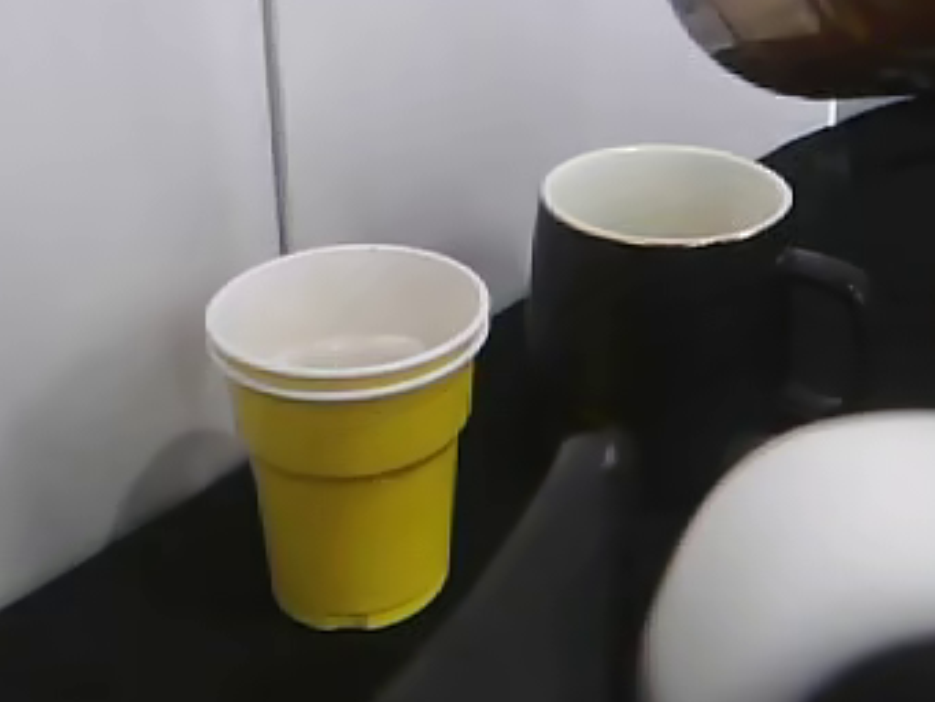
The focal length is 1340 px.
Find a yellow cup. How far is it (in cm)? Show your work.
Position in the image: (344, 344)
Endpoints: (329, 248), (423, 606)
Size in pixels = √((423 - 329)² + (606 - 248)²) = 370 px
Real size ≈ 10.4 cm
Depth = focal length × real size / size in pixels = 1340 × 10.4 / 370 = 37.7 cm
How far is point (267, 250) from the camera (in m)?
0.429
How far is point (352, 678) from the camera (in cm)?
35.0
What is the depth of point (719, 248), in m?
0.407
